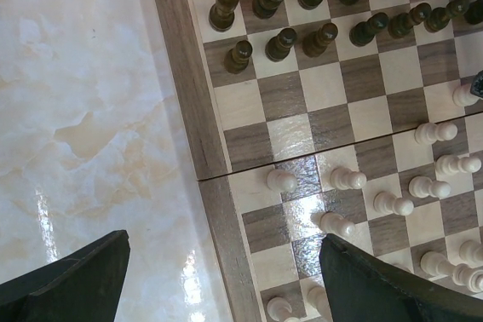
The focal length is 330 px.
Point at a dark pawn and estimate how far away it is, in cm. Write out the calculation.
Location: (362, 33)
Edges: (351, 41), (388, 17)
Size in the image = √((388 - 351)² + (41 - 17)²) = 44 px
Real size ≈ 2.7 cm
Distance from the camera = focal length · real size / size in the image = 330 · 2.7 / 44 = 20.3 cm
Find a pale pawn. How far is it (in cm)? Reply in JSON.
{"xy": [422, 186], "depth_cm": 23.8}
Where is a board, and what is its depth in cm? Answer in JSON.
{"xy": [297, 106], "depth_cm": 23.2}
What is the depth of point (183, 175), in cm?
25.2
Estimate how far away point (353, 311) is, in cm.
10.9
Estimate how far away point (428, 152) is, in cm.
24.9
